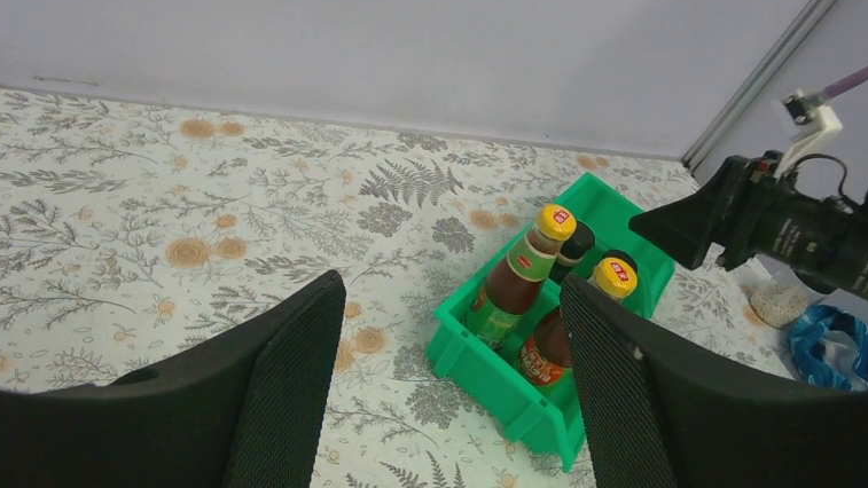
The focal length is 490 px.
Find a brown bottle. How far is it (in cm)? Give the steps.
Pixel: (514, 282)
Edges: (504, 260), (540, 288)
Size in the image = √((540 − 504)² + (288 − 260)²) = 46 px
Physical size ≈ 4.2 cm
Distance from the camera = focal length × physical size ÷ size in the image = 490 × 4.2 ÷ 46 = 44.7 cm
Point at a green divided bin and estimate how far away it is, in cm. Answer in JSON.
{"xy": [541, 419], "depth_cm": 42.9}
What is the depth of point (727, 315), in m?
0.705
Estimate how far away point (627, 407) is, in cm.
9.2
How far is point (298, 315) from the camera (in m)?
0.107
